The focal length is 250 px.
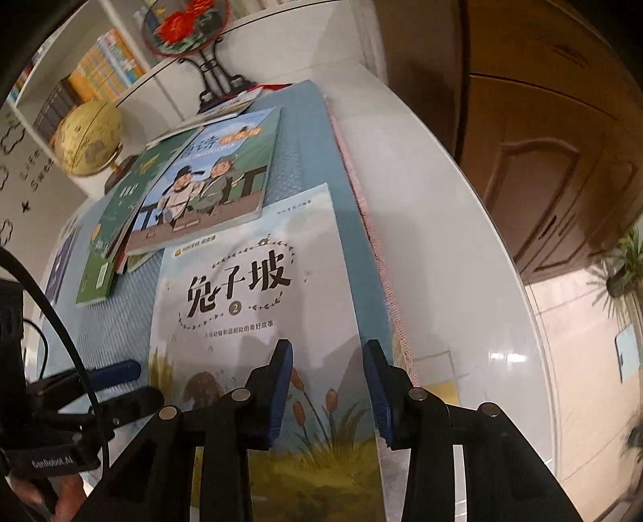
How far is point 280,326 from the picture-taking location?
149mm

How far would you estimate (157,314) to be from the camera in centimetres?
18.0

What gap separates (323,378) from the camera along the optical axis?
0.131m

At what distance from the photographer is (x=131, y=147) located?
1.547 feet

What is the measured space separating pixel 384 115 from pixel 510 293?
0.776 ft

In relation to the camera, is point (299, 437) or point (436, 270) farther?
point (436, 270)

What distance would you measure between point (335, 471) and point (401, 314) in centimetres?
10.0

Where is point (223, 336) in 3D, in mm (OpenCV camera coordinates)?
(-68, 34, 155)

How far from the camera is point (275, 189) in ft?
0.657

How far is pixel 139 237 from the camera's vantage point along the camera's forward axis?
207 millimetres

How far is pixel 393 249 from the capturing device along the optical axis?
0.163 meters

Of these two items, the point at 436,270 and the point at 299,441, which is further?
the point at 436,270

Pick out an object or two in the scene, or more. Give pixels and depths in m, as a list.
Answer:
- cartoon book [209,176]: 0.226 m

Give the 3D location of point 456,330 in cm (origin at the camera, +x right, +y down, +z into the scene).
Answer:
(7.9, 2.7, 13.2)

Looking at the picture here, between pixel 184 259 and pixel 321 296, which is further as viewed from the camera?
pixel 184 259

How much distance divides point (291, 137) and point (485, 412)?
0.283m

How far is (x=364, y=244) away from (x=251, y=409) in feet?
0.400

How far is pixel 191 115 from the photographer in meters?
0.457
